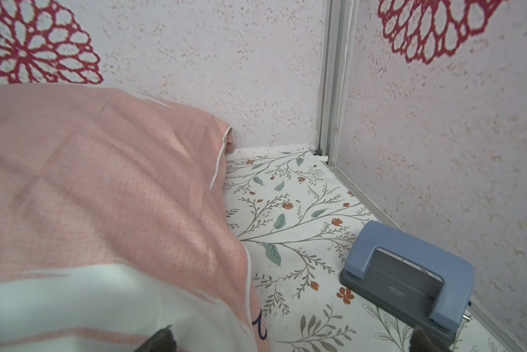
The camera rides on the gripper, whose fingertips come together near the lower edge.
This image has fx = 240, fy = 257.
Only counting the approach direction, the pink fabric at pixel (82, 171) is forward of the fingertip plane by 8.6 centimetres.
The sideways correction needed to align the end effector with the pink fabric is 13.7 centimetres left.
